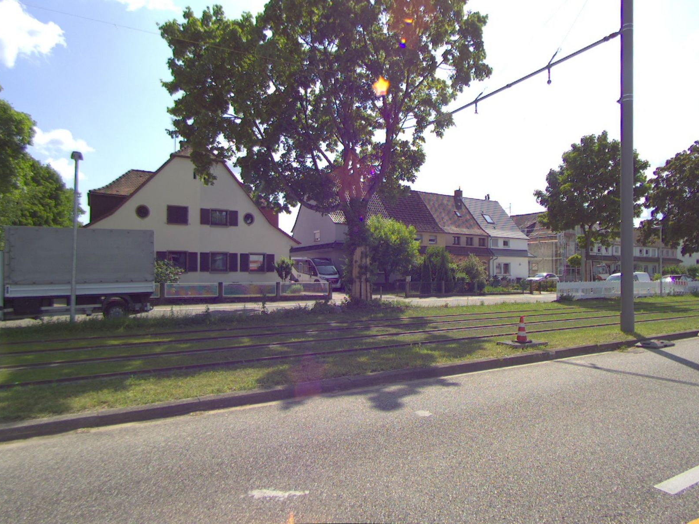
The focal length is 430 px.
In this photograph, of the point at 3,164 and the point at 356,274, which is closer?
the point at 3,164

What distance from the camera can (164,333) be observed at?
34.4 ft

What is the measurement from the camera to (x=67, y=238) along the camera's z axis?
40.8 feet

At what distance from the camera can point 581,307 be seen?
1793cm

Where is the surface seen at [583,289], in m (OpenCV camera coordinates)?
(13.57, 1.54, 25.02)

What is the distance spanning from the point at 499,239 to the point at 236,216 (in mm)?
31355

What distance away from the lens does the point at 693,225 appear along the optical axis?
32899mm

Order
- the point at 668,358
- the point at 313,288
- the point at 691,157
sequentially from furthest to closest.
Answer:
the point at 691,157
the point at 313,288
the point at 668,358

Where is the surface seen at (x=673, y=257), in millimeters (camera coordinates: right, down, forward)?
(51817, -704, 68842)

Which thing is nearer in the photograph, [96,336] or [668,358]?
[668,358]

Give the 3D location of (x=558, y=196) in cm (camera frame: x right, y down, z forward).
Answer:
(1249, -375, 2570)

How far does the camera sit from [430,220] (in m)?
44.8

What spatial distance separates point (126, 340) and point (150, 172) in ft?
64.5

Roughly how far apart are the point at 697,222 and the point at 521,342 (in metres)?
35.2

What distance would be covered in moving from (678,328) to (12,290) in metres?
17.7

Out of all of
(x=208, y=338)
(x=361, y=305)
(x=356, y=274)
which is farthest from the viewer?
(x=356, y=274)

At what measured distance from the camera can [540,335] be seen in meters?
9.61

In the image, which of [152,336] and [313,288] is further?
[313,288]

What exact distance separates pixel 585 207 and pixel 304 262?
2090cm

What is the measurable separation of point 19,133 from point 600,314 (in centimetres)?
1931

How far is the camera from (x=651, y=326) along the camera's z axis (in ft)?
36.1

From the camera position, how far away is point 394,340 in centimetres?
926

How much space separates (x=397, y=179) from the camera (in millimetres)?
22878
